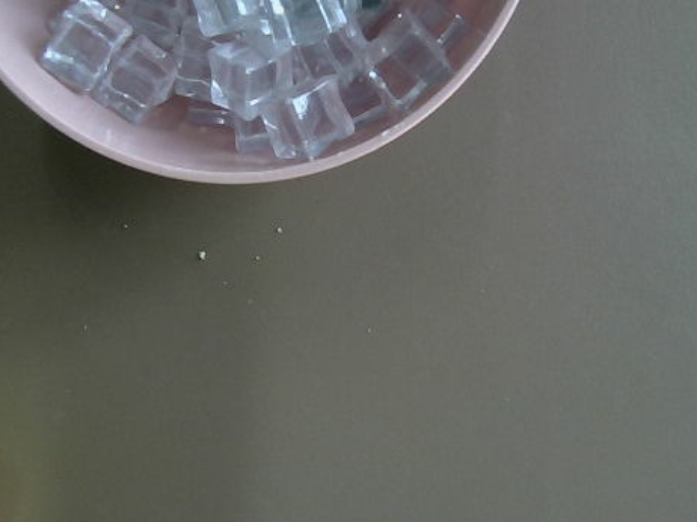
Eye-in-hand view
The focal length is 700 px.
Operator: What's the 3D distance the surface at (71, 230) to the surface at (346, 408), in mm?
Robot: As the crow flies, the surface at (71, 230) to the surface at (346, 408) is 152 mm.
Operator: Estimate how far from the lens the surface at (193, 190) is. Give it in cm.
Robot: The z-distance from the camera to the surface at (193, 190) is 32.1 cm.
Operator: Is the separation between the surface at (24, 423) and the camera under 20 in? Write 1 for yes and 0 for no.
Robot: 1
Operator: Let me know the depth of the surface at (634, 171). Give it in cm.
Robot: From the viewpoint of this photo, the surface at (634, 171) is 31.6 cm away.
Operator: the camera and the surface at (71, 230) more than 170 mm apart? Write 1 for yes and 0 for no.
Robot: 1
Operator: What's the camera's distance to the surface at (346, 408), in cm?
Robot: The distance between the lens and the surface at (346, 408) is 32.8 cm.
